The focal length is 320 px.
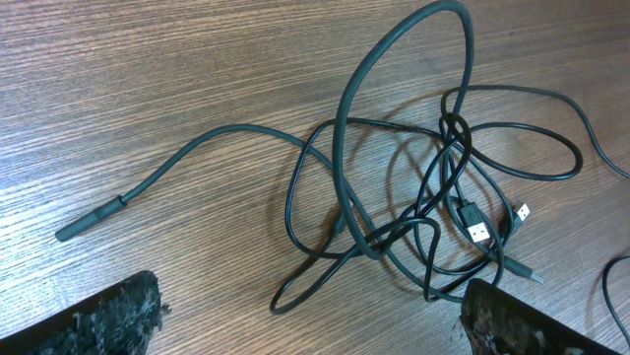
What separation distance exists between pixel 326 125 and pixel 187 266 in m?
0.12

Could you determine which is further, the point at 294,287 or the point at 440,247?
the point at 440,247

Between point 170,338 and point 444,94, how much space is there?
0.831 feet

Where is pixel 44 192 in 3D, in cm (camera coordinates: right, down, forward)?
(-13.9, 0.7, 16.2)

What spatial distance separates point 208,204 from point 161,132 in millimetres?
49

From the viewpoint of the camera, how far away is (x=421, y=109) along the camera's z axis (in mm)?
245

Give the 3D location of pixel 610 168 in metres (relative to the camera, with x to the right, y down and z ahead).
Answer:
(0.304, -0.011, 0.326)

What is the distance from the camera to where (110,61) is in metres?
0.17

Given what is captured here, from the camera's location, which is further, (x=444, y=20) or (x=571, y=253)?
(x=571, y=253)

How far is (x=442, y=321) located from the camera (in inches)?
9.65

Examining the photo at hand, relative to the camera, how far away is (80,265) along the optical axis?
166mm

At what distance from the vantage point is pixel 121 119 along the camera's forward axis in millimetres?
175

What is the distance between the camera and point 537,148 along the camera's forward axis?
289 mm

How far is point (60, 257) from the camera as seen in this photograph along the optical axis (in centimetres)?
16.3

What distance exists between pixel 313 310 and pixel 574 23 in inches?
14.44

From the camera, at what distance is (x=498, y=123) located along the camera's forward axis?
0.888ft

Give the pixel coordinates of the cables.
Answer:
(432, 197)

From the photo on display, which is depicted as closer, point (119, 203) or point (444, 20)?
point (119, 203)
